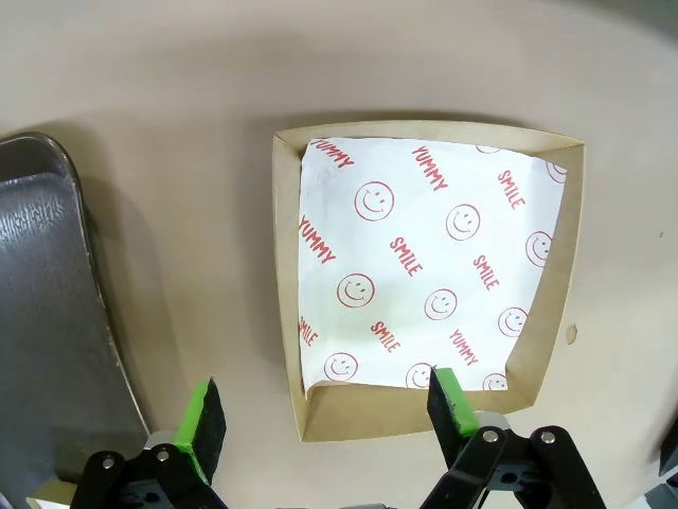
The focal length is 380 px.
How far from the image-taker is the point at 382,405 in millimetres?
192

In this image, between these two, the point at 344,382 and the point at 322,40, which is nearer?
the point at 322,40

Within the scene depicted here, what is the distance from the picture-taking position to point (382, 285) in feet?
0.601

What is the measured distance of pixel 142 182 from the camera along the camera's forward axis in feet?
0.520

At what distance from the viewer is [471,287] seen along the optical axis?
187 mm

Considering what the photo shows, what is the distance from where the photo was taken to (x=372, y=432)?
18.0 centimetres

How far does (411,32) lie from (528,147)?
74 mm

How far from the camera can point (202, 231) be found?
169mm

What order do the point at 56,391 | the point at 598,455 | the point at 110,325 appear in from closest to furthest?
1. the point at 110,325
2. the point at 56,391
3. the point at 598,455

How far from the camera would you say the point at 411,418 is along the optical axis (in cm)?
18.7

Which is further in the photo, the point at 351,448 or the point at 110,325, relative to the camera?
the point at 351,448

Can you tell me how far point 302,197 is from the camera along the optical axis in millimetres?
166

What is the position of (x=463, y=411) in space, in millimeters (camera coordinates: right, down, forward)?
(40, 46, 107)

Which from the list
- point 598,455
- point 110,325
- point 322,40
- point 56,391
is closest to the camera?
point 322,40

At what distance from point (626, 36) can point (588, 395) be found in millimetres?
257

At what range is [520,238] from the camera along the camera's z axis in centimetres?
17.6

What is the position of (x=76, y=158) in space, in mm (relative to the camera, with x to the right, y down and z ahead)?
(-121, -49, 150)

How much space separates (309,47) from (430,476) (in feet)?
0.921

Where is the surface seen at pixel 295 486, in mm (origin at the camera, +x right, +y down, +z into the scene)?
(-26, 155, 234)

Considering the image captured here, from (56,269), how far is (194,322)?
0.080 meters

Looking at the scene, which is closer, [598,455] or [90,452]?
[90,452]

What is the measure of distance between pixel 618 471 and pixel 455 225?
0.395m

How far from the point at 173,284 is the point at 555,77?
0.727 ft
